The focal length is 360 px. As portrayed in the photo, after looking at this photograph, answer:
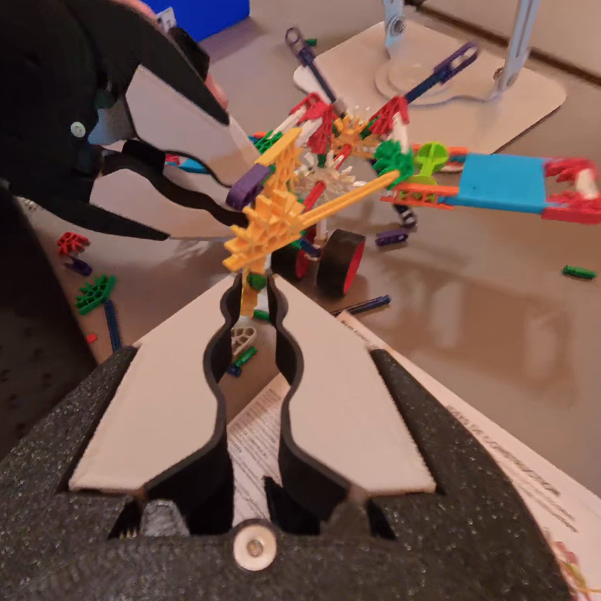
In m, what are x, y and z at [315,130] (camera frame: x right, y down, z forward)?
(0.007, -0.090, 0.199)

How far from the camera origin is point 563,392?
0.23 metres

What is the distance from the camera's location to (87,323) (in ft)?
0.85

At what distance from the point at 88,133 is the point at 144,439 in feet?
0.46

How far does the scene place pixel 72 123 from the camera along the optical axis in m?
0.14

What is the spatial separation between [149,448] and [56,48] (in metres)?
0.14

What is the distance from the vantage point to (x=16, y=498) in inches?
2.13

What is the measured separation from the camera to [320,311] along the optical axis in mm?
111

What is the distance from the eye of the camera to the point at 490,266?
0.916 feet

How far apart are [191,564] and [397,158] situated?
20.5cm

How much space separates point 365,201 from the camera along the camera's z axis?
31.5cm

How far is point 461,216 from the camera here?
11.99 inches

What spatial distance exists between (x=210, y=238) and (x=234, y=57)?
14.05 inches

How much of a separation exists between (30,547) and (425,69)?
0.46 m

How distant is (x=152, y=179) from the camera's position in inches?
6.62

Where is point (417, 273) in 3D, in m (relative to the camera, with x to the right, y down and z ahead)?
(0.084, -0.019, 0.277)

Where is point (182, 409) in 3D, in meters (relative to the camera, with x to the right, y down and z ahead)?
(-0.025, 0.023, 0.074)
